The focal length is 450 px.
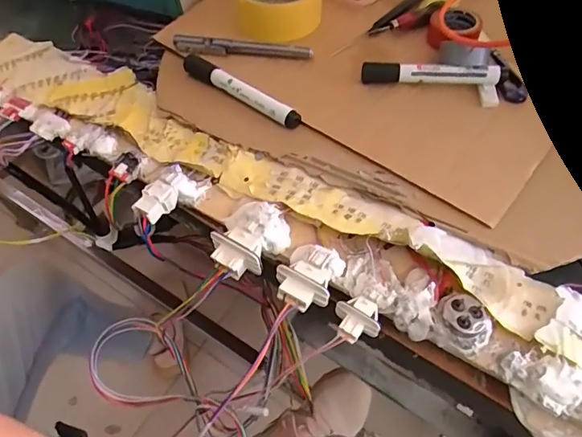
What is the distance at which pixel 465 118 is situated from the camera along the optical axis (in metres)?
0.405

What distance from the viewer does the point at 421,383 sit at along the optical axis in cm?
46.1

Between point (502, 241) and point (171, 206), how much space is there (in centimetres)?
25.4

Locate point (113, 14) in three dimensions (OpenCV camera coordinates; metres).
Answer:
(-0.206, -0.237, 0.528)

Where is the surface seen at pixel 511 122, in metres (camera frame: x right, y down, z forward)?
(0.196, -0.085, 0.402)

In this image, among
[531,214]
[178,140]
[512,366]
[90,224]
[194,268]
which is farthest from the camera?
[194,268]

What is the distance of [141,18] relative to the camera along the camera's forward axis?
523mm

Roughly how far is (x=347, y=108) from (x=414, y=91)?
0.065 meters

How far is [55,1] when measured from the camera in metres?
0.557

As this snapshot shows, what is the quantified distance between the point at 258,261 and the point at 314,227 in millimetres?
55

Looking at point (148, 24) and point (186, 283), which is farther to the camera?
point (186, 283)

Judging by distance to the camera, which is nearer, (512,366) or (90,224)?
(512,366)

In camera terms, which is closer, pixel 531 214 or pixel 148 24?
pixel 531 214

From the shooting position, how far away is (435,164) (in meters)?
0.373

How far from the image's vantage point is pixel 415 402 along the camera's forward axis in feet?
1.519

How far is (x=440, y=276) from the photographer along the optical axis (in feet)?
1.045

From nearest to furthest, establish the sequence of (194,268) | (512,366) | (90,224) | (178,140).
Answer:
(512,366) < (178,140) < (90,224) < (194,268)

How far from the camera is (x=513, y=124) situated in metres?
0.401

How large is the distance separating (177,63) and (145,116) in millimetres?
76

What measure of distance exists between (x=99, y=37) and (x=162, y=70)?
0.451 ft

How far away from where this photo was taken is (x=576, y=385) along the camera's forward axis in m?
0.279

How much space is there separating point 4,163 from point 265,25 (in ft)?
0.921

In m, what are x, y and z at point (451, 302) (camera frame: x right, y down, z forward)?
(0.106, 0.056, 0.301)
